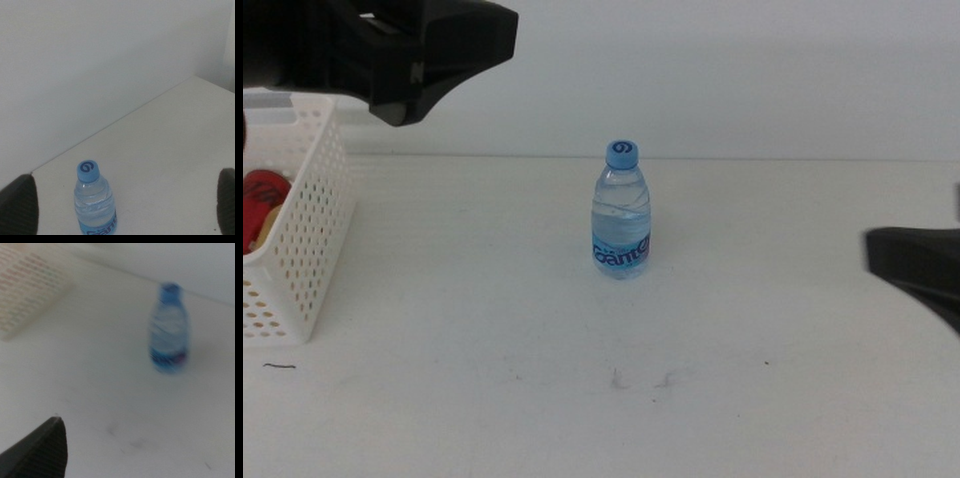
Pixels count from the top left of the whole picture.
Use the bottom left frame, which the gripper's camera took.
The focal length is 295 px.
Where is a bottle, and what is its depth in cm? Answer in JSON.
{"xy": [169, 331], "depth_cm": 44.8}
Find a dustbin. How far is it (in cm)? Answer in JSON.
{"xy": [2, 288], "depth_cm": 56.3}
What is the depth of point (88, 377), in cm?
52.1
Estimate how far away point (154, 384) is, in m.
0.505
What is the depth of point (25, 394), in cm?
50.8
